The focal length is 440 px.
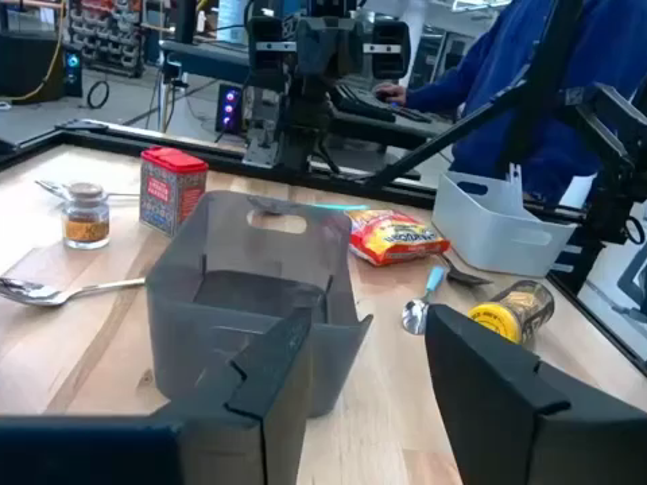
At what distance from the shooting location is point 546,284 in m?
0.571

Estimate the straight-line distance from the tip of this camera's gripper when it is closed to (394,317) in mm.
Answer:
328

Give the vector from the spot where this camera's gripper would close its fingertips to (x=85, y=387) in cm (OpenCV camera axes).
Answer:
(-16.4, 7.2, 16.9)

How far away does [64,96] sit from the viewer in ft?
13.991

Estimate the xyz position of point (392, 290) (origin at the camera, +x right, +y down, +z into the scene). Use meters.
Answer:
(0.076, 0.052, 0.476)

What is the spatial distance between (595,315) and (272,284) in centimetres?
38.6

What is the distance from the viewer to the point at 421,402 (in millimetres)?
326

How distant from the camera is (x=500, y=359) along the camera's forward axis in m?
0.075

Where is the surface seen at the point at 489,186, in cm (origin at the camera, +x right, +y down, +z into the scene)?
(27.5, -9.2, 71.7)

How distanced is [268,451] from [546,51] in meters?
0.782

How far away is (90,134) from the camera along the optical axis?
2.344 feet

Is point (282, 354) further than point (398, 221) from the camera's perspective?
No

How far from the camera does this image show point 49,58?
13.048 feet

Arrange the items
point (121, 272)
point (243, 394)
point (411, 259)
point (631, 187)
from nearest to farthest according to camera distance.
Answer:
point (243, 394), point (121, 272), point (411, 259), point (631, 187)

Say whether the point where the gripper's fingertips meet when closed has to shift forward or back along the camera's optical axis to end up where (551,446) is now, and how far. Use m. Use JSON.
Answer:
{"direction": "back", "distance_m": 0.054}

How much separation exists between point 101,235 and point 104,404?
0.211m

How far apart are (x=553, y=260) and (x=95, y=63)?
15.837 ft

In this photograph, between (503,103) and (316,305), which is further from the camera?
(503,103)

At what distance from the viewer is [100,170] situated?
0.623 m

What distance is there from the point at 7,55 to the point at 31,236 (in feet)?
14.638

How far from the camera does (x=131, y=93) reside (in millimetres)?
4769

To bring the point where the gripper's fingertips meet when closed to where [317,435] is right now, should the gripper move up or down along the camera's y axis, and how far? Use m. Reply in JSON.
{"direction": "down", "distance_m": 0.104}

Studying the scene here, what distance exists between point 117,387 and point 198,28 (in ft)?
3.847

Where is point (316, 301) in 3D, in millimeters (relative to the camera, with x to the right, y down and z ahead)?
(-7, 57, 421)

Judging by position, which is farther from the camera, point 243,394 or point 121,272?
point 121,272

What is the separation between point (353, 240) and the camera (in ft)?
1.749

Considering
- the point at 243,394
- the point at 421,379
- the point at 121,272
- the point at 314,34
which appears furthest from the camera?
the point at 314,34
